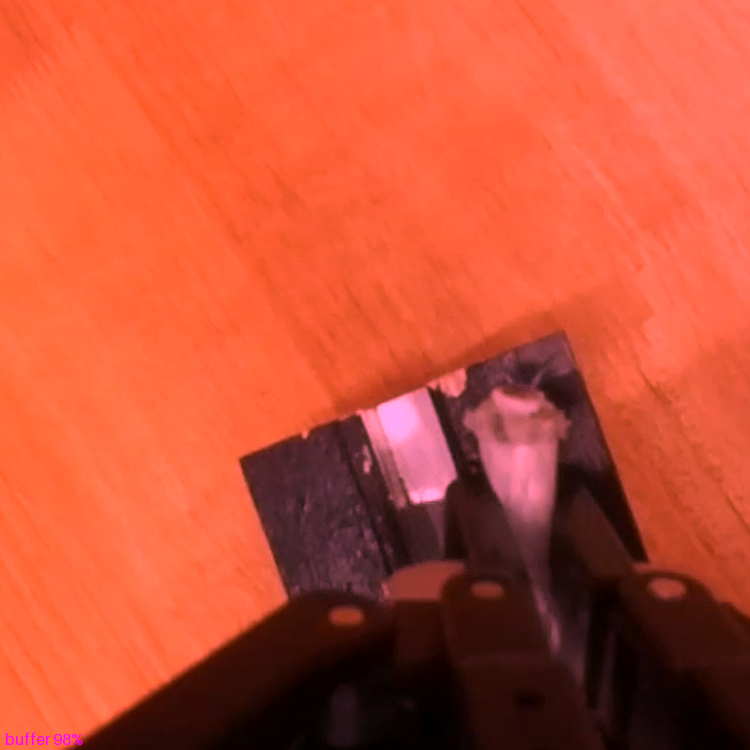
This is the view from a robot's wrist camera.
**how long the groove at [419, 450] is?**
2.1 cm.

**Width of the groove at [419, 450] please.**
1.5 cm.

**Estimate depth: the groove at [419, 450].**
19.2 cm.

